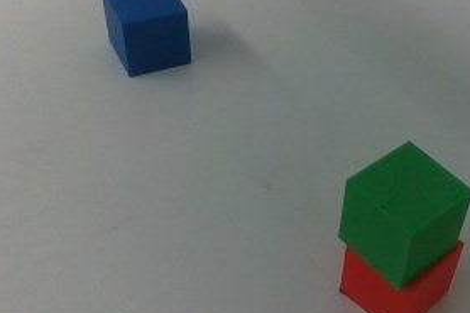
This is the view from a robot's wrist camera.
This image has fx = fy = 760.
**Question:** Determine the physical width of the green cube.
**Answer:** About 6.6 centimeters.

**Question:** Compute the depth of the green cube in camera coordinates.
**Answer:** About 39.7 centimeters.

